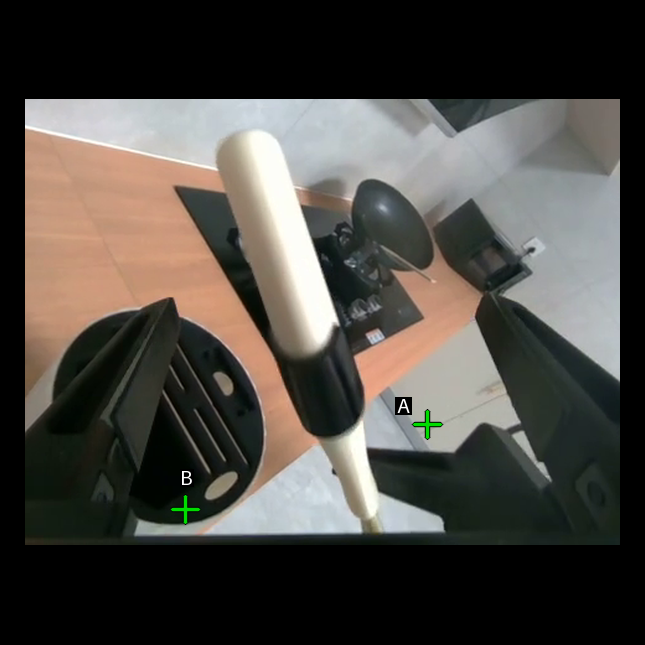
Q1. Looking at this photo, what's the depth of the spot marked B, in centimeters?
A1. 20.5

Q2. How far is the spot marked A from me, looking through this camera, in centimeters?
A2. 223.7

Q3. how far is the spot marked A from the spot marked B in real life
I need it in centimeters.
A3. 218.0

